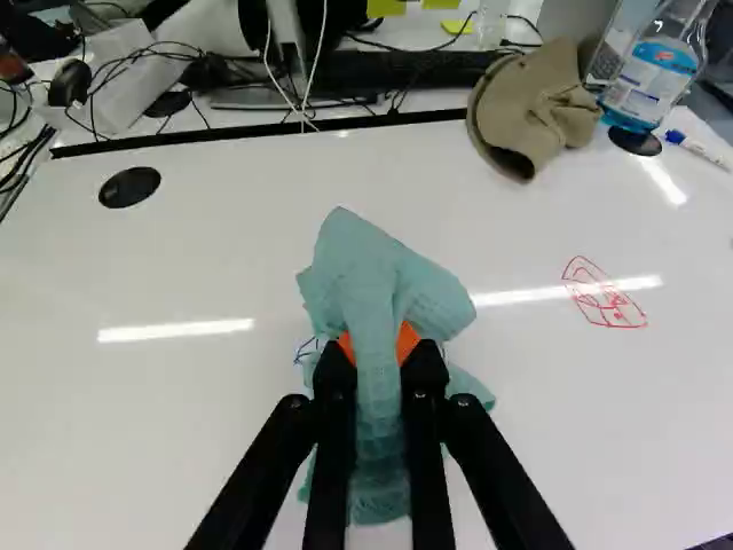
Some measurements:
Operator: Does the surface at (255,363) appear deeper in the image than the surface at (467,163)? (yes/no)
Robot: No.
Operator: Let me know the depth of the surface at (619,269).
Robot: 13.2 inches.
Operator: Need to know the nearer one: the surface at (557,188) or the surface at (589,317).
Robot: The surface at (589,317).
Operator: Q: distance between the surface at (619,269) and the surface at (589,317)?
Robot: 3.5 inches.
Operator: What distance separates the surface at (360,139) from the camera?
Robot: 18.2 inches.
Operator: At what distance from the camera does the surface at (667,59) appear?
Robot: 14.8 inches.
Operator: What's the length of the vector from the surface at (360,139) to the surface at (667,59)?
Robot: 18.6 inches.
